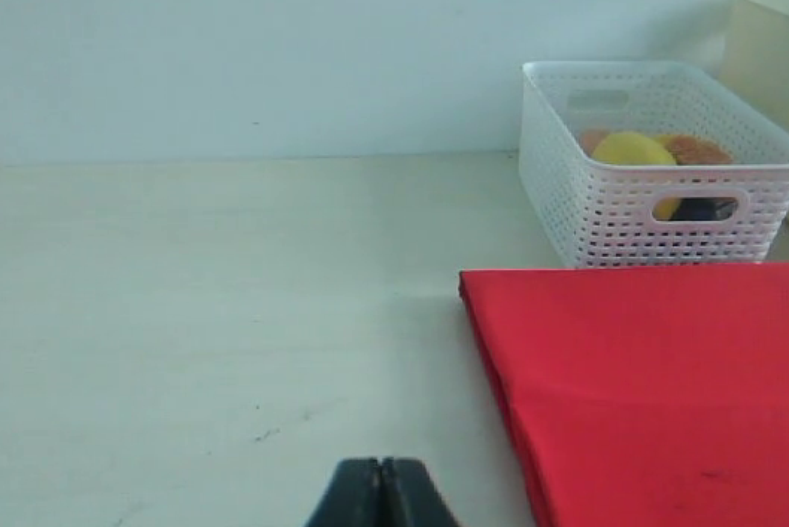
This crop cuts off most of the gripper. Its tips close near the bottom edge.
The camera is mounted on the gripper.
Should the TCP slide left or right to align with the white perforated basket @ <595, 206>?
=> right
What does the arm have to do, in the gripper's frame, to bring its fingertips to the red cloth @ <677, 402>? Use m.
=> 0.151 m to the right, then 0.101 m down, then 0.237 m forward
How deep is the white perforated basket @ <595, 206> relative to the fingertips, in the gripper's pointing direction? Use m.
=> approximately 0.356 m
